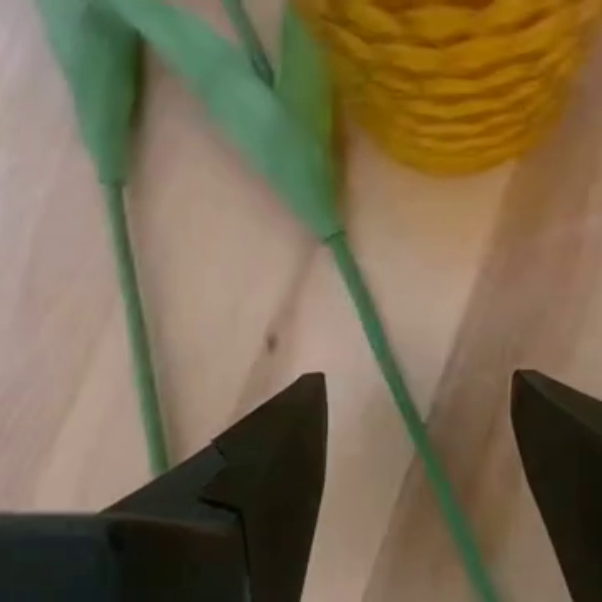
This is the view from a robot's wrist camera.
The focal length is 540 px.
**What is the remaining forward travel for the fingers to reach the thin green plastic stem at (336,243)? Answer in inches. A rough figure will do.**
2 inches.

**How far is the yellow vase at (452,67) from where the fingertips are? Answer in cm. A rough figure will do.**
6 centimetres.

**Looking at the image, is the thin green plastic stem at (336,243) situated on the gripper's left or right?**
Left.

